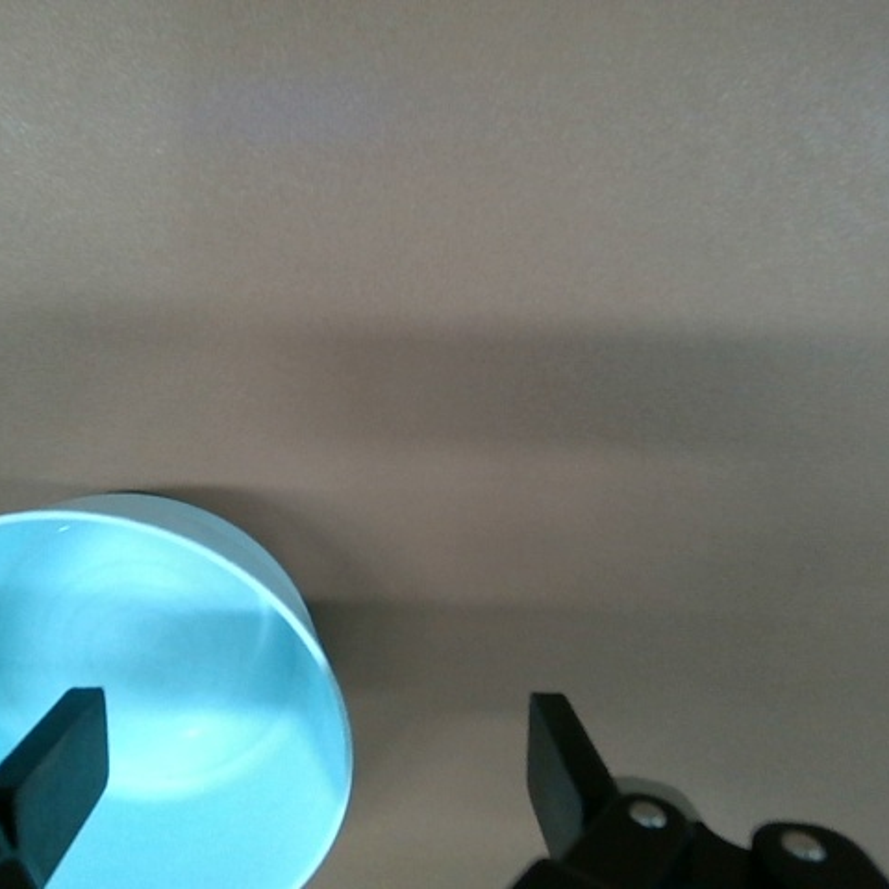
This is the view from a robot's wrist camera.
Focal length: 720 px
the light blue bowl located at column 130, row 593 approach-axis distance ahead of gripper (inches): 1.4
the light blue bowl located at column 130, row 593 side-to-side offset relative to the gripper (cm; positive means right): -5.5
